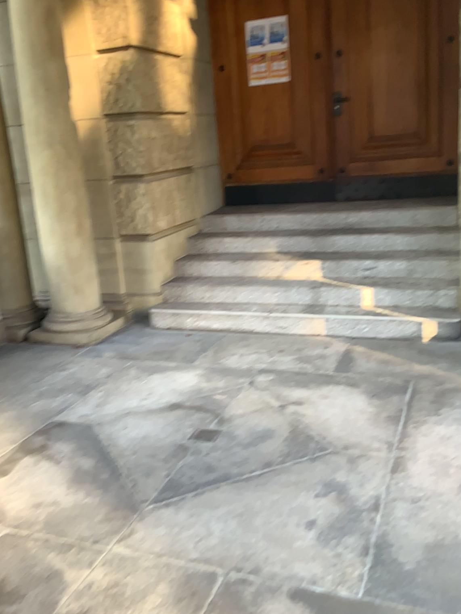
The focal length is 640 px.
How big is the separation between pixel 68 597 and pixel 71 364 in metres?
2.50

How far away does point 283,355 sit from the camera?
4.53 m

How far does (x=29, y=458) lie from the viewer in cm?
332

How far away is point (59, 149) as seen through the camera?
194 inches

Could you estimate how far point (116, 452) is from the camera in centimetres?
332

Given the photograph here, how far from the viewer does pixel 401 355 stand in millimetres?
4352

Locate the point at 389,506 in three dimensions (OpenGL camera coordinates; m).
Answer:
(0.66, -0.83, -2.69)

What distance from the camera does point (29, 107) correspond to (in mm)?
4784

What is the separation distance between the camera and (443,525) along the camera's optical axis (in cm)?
255

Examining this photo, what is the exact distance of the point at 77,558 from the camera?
8.20ft

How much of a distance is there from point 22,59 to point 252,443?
333 centimetres

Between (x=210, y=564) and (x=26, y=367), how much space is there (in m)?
2.70

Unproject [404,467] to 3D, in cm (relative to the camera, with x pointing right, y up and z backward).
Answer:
(80, -74, -298)

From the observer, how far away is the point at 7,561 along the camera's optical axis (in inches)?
98.8

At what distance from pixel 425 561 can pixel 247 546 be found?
2.15 feet

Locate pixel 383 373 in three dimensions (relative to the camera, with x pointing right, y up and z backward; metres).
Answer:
(0.97, -0.42, -4.09)

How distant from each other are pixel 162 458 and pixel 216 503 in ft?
1.70

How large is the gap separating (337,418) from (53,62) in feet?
11.2
